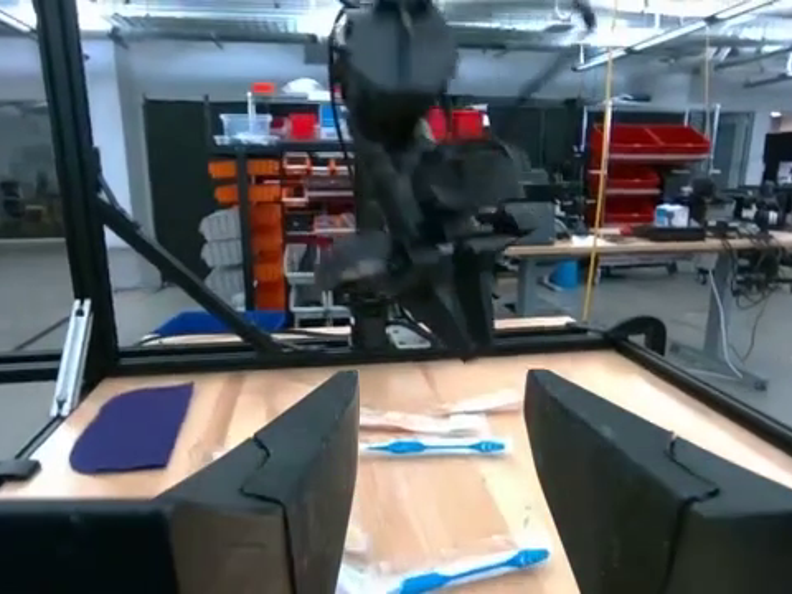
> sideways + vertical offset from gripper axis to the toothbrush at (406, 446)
Right: 0.7 centimeters, down: 26.4 centimeters
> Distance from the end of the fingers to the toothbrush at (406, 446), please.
Approximately 43.4 centimeters
